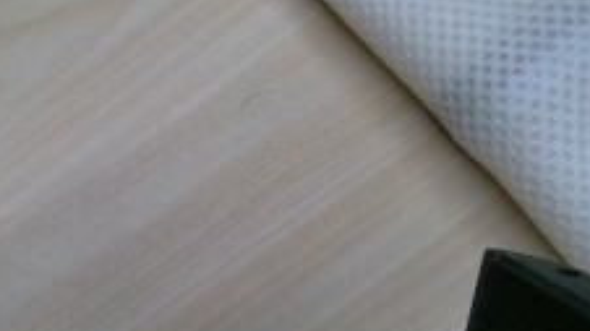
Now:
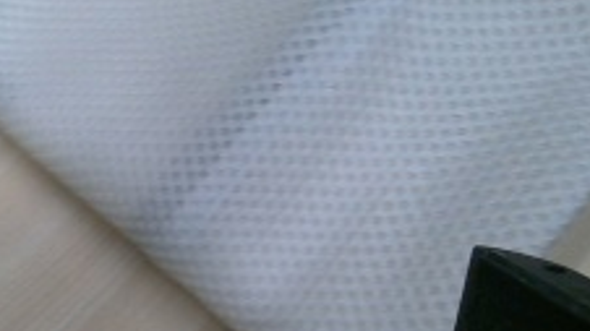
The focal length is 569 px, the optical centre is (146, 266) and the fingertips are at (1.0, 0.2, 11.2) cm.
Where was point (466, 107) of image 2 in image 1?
out of view
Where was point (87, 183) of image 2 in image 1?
[396, 46]
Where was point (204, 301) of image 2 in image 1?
[505, 183]
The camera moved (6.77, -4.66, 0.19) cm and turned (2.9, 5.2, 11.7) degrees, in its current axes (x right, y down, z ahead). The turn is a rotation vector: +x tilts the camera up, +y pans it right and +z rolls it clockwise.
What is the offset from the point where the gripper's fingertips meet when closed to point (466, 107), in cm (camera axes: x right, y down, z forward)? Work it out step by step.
Same point in image 1: out of view, so can't triangulate
Depth ≈ 18.2 cm
Right of the camera = (x − centre x) × depth ÷ focal length = (466 − 146) × 18.2 ÷ 569 = 10.2 cm
Down from the camera = (y − centre y) × depth ÷ focal length = (107 − 266) × 18.2 ÷ 569 = -5.1 cm
Offset = (right, down, depth) − fingertips = (10.2, -5.1, 18.2) − (1.0, 0.2, 11.2) = (9.2, -5.3, 7.0) cm
Between the fingers? no
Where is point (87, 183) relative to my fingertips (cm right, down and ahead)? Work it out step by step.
Same point in image 1: (396, 46)
Lens distortion: small
Without the rotation = (396, 46) rotated by (-2.9, -5.2, -11.7) degrees = (289, 46)
Shift in x = 289 − 87 = 202 px
Pixels from centre = 289 − 146 = 143 px
Depth = (focal length × move right − pixels from centre × move ahead) ÷ shift = (569 × 6.77 − 143 × 0.19) ÷ 202 = (3852.13 − 27.17) ÷ 202 = 3824.96 ÷ 202 = 18.9 cm
Right of the camera = (x − centre x) × depth ÷ focal length = (87 − 146) × 18.9 ÷ 569 = -2.0 cm
Down from the camera = (y − centre y) × depth ÷ focal length = (183 − 266) × 18.9 ÷ 569 = -2.8 cm
Offset = (right, down, depth) − fingertips = (-2.0, -2.8, 18.9) − (1.0, 0.2, 11.2) = (-3.0, -3.0, 7.7) cm
Between the fingers? no
